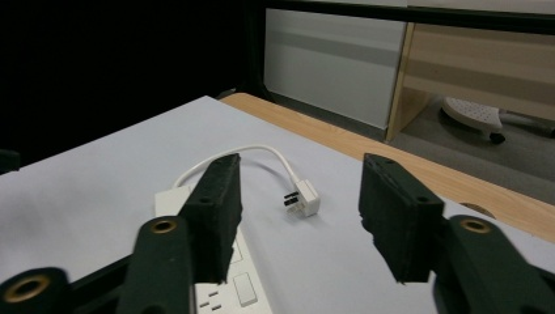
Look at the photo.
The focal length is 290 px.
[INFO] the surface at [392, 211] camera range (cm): 8.1
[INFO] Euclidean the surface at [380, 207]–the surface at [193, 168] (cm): 36.2
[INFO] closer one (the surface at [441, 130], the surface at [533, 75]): surface at [533, 75]
